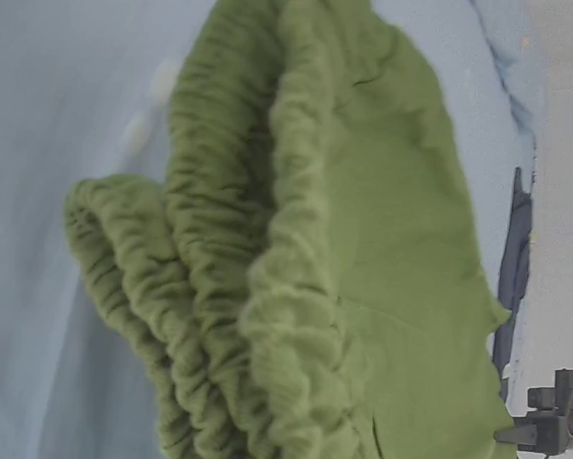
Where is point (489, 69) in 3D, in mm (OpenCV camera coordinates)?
(337, -286, 567)

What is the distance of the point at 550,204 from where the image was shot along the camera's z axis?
0.977 m

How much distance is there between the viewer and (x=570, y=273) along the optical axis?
866mm

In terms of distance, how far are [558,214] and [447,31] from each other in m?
0.869

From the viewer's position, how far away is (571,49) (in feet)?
3.843

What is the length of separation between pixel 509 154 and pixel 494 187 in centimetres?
20.5

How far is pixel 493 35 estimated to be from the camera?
579mm

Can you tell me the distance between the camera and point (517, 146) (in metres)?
0.785

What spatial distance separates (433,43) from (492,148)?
0.275 meters

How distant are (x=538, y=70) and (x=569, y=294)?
23.39 inches

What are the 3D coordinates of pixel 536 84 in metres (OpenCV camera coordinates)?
(0.544, -0.347, 0.712)

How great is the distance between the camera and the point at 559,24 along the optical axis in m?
1.252

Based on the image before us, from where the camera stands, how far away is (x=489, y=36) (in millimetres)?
580

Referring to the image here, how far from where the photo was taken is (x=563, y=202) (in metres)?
0.954

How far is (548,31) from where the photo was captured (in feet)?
4.190

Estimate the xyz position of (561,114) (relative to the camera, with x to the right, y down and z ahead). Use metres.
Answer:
(0.910, -0.432, 1.056)
